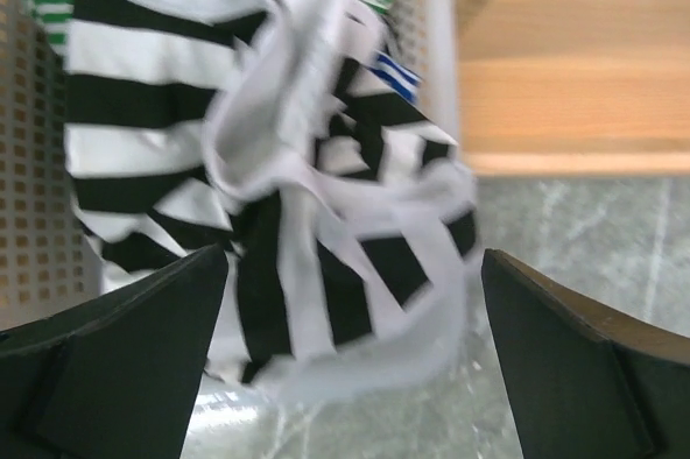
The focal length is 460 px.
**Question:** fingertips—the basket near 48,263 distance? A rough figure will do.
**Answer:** about 221 mm

